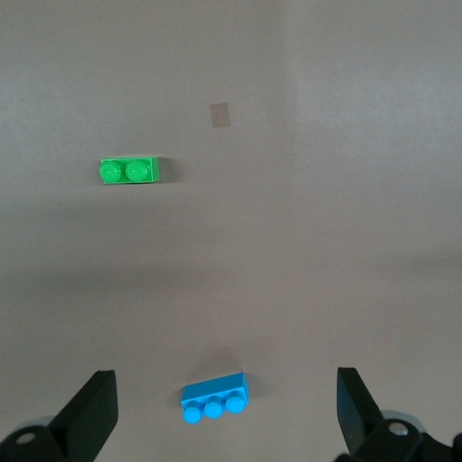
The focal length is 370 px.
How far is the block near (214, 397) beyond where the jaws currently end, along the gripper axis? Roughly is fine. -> 14 inches
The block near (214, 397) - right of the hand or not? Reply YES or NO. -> NO
